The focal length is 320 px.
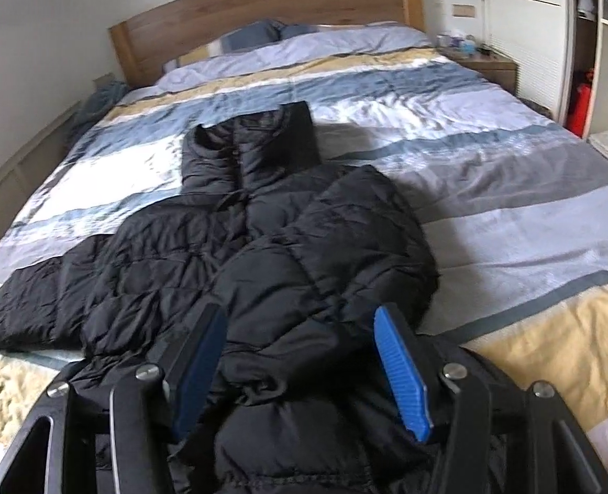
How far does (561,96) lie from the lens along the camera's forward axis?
1108mm

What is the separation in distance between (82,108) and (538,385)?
2265mm

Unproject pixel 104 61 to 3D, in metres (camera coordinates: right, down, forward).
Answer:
(-1.295, -1.175, 1.519)

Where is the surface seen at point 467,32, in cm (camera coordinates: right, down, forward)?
(108.8, -138.8, 156.1)

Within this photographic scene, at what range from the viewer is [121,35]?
1385 millimetres

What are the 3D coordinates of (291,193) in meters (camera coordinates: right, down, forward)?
(-0.019, -0.082, 0.493)

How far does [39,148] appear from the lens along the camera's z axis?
1341mm

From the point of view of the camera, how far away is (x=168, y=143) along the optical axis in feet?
2.868

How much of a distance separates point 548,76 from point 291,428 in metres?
1.891

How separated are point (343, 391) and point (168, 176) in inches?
25.48

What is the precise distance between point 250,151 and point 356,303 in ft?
1.245

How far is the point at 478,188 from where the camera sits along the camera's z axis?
488 mm

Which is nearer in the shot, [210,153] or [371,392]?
[371,392]

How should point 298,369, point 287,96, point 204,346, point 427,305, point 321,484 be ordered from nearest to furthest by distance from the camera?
point 204,346
point 321,484
point 298,369
point 427,305
point 287,96

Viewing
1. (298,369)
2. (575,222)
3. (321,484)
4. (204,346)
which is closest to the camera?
(204,346)

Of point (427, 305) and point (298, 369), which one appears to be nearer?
point (298, 369)

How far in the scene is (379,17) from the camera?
1468mm

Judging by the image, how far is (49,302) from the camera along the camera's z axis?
16.40 inches

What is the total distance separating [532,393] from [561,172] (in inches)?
25.06

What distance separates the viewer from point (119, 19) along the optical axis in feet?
4.410

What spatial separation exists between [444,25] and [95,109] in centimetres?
223.0

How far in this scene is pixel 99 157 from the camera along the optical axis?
36.83 inches

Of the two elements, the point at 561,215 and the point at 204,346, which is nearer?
the point at 204,346
